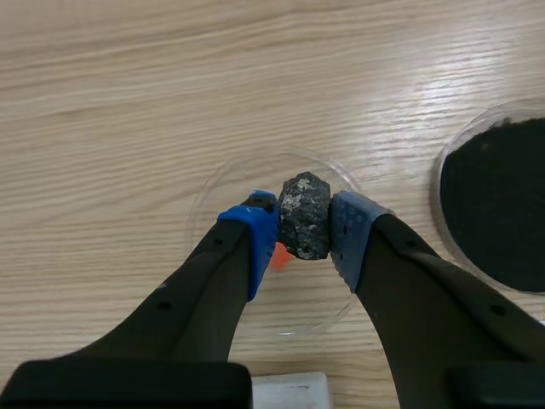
Point (11, 263) or the dark speckled mineral at (306, 209), farther from camera? Answer: Point (11, 263) is the farther one.
Point (243, 86) closer than 90 millimeters to the lens? Return a boolean. Answer: false
Distance from point (499, 232) to the dark speckled mineral at (306, 209)? Answer: Roughly 93 millimeters.
Camera-to-point (288, 133) range? Answer: Estimated at 176 millimeters.
Is point (499, 232) or point (149, 136) the nearer one? Answer: That would be point (499, 232).
